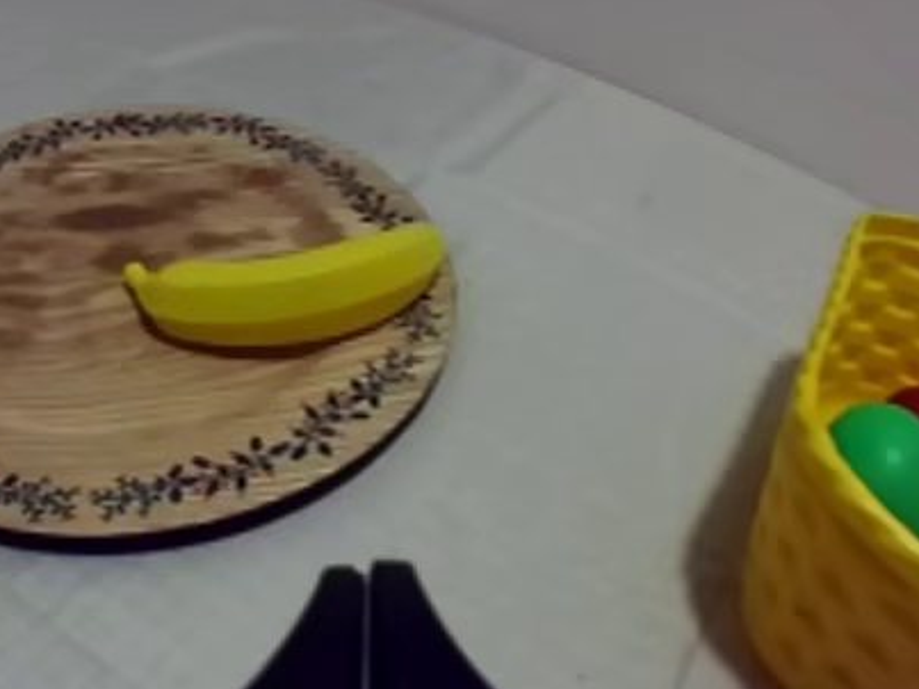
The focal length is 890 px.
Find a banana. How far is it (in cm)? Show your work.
Pixel: (304, 297)
Opposite edges: (148, 313), (434, 273)
Span in the image = sqrt((434 - 148)^2 + (313 - 273)^2) = 289 px
True span: about 12.4 cm
Distance from the camera = focal length * true span / span in the image = 890 * 12.4 / 289 = 38.2 cm
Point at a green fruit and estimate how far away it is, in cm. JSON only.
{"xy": [883, 439], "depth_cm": 31.2}
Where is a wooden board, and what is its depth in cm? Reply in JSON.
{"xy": [49, 425], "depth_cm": 32.7}
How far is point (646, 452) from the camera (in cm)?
36.6
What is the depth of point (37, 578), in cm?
28.4
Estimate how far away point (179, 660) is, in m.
0.272
